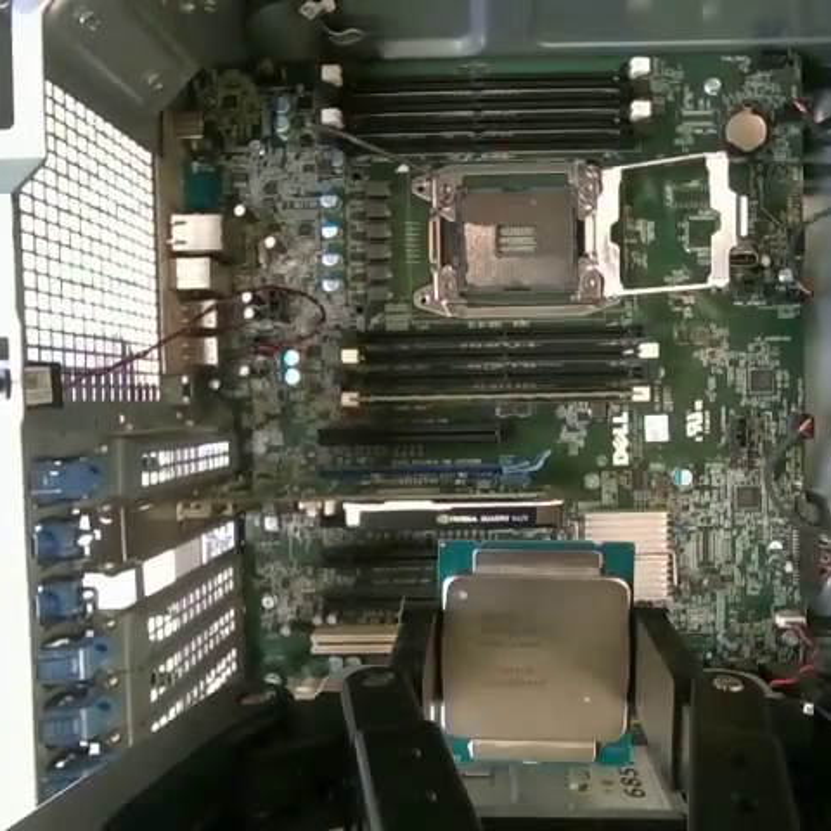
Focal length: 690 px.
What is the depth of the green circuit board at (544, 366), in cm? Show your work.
Actual size ~ 28.1 cm
Endpoints: (241, 376), (802, 358)
Size in the image = sqrt((802 - 241)**2 + (376 - 358)**2) = 561 px
Depth = focal length * actual size / size in the image = 690 * 28.1 / 561 = 34.6 cm
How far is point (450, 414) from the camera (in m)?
0.344
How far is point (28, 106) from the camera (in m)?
0.208
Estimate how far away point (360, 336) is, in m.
0.335
